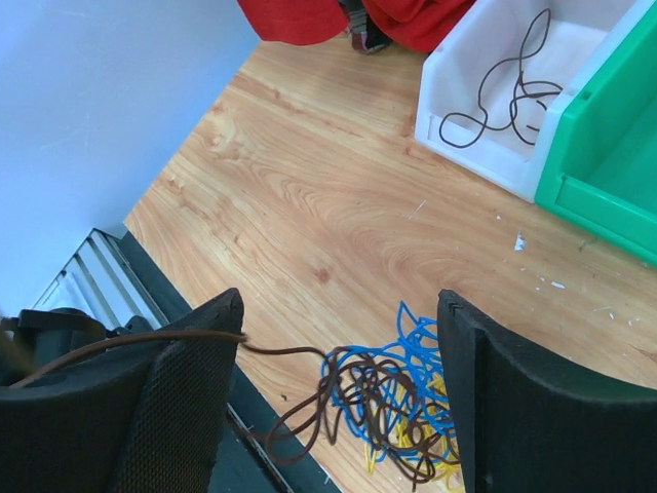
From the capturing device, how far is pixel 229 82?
63.3 cm

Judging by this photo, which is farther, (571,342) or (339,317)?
(339,317)

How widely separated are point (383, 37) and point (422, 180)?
0.183 meters

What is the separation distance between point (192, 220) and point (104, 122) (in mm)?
190

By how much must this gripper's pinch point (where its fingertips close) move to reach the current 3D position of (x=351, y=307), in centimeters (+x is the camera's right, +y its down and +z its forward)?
(1.6, 3.4, 23.0)

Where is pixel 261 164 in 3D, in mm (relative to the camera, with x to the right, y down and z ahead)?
(-77, -95, 521)

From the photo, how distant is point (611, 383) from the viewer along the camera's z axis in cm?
7.0

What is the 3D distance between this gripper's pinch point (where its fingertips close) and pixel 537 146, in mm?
206

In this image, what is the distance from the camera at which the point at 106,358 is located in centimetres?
9.3

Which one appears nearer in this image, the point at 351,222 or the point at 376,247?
the point at 376,247

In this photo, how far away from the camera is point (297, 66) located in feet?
1.846

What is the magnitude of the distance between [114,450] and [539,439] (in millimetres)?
66

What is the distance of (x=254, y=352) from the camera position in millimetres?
416

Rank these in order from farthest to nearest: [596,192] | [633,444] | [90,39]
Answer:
[90,39] > [596,192] > [633,444]

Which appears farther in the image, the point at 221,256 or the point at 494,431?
the point at 221,256

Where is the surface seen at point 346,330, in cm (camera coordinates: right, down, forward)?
(1.6, 7.1, 37.3)

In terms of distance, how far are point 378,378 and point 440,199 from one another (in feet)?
0.515

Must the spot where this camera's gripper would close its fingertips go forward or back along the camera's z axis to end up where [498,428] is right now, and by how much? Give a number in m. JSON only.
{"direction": "back", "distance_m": 0.067}

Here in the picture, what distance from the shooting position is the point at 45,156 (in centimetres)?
57.8

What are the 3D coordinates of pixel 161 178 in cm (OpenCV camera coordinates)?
(-22.9, -9.4, 62.3)

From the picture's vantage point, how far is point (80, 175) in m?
0.612

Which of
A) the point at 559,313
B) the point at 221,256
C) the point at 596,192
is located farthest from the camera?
the point at 221,256

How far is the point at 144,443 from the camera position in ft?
0.269

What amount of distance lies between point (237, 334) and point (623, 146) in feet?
1.013

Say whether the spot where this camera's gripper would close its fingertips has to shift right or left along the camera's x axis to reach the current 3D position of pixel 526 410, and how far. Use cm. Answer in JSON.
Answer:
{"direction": "right", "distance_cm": 2.7}

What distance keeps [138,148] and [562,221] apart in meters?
0.557

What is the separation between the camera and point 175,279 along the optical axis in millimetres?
522
